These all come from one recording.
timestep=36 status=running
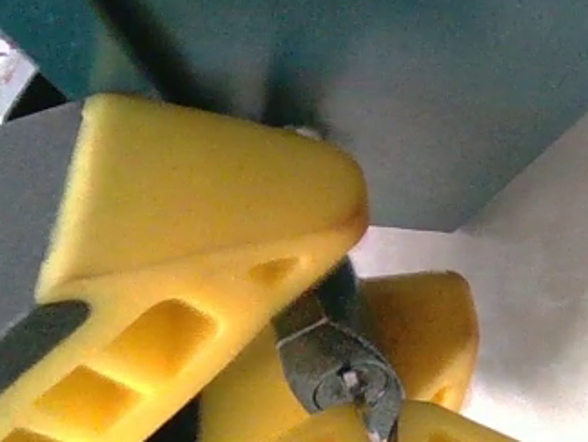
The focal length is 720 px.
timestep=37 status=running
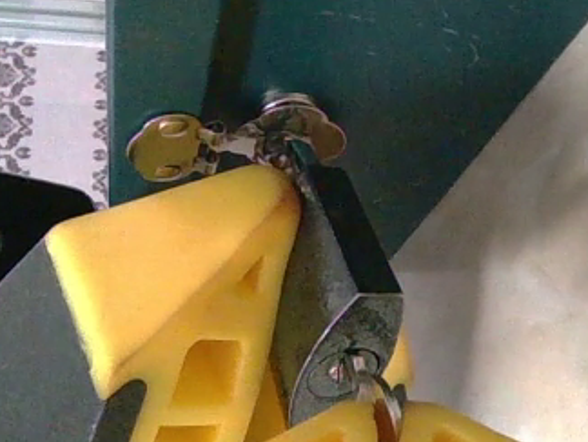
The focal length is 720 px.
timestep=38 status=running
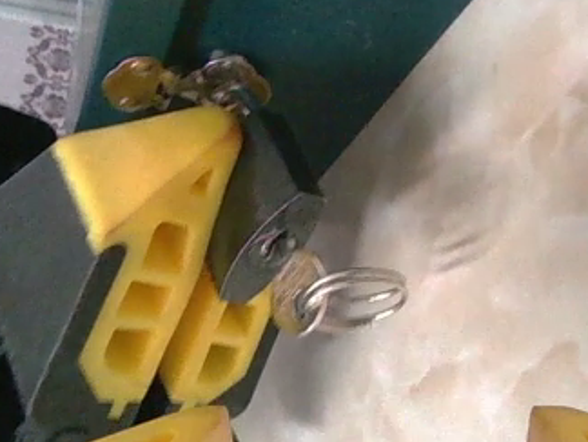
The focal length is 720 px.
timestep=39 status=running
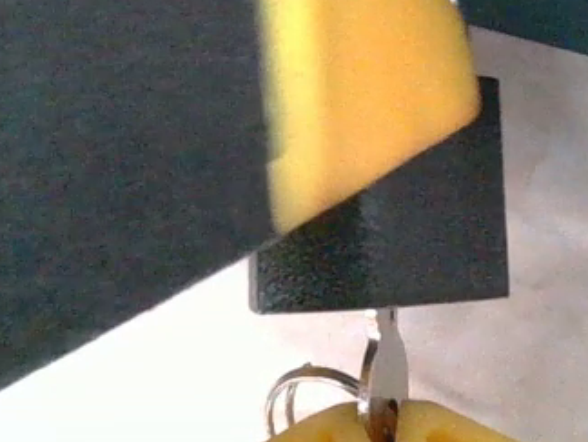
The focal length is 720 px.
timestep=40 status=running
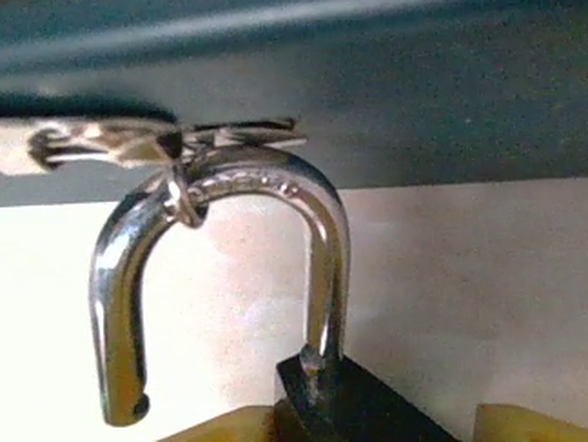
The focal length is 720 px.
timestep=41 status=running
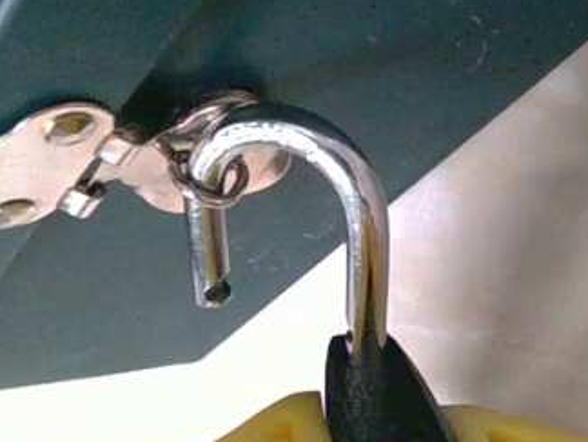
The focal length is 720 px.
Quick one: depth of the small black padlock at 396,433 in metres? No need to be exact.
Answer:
0.08 meters from the camera.
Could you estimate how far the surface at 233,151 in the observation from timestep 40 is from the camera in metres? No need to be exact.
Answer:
Around 0.07 meters.
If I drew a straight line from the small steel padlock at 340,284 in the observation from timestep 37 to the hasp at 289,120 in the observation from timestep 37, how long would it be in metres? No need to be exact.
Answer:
Best guess: 0.03 meters.
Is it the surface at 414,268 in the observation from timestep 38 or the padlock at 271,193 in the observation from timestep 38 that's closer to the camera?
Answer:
I'd say the padlock at 271,193 in the observation from timestep 38.
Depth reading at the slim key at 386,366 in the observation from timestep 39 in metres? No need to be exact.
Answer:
The depth is 0.09 meters.
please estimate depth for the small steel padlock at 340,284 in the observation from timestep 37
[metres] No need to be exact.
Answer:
The depth is 0.10 meters.
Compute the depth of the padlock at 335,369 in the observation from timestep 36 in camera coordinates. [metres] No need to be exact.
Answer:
Maybe 0.10 meters.
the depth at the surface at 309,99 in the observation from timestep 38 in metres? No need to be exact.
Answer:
0.18 meters from the camera.
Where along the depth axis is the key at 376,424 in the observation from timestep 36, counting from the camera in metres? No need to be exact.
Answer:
Estimated at 0.09 meters.
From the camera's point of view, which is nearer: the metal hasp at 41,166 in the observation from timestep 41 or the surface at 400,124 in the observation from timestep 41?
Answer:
The metal hasp at 41,166 in the observation from timestep 41, it seems.
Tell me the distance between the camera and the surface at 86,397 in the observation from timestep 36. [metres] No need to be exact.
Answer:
I'd say 0.09 meters.
